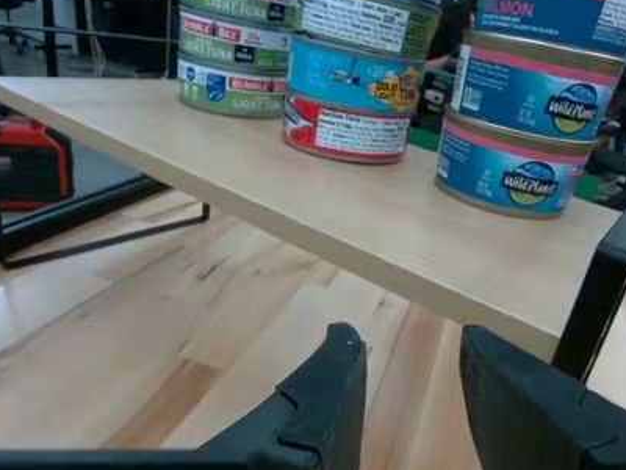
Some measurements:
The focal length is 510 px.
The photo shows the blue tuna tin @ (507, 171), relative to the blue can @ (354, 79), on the right.
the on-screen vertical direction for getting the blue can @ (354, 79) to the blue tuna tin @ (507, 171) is down
